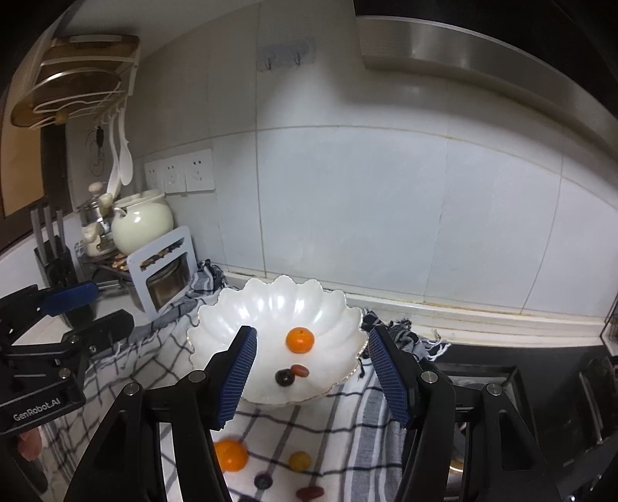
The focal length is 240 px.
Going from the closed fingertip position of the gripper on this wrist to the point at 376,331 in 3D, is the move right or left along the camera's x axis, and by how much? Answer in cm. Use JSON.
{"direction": "right", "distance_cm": 3.0}

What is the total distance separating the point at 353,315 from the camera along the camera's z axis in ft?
1.295

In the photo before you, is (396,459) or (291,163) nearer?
(396,459)

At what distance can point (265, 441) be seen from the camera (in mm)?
243

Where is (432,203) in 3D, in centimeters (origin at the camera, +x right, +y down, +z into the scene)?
(19.9, -10.4, 35.2)

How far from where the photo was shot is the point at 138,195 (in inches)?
16.23

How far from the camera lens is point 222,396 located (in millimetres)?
68

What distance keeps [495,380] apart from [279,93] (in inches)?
23.11

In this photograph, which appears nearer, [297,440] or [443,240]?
[297,440]

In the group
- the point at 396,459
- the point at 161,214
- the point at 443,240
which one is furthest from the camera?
the point at 161,214

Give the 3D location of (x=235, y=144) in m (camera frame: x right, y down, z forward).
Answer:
(-0.151, -0.235, 0.403)

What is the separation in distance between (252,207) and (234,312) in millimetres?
209

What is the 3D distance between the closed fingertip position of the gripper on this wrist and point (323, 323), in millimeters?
316

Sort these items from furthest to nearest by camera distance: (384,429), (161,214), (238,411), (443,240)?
(161,214) → (443,240) → (238,411) → (384,429)

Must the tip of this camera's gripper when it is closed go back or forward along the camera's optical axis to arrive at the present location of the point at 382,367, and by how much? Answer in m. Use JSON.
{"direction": "back", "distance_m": 0.035}

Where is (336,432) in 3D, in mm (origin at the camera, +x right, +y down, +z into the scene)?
(31, 220, 257)

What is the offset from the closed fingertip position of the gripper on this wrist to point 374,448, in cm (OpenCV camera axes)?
(7.6, 19.4, 9.8)

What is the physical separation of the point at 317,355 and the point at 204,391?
1.086 feet

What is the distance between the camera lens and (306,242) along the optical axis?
458 millimetres

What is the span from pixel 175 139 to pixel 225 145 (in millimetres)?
156

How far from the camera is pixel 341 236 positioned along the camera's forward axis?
0.430m

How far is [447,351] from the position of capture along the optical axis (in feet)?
1.187

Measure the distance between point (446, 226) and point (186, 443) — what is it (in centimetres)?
42.9

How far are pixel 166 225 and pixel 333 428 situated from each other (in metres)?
0.501

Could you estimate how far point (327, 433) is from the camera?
25.5cm

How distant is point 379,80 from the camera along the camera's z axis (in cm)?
28.2

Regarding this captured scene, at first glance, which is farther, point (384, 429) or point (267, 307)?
point (267, 307)
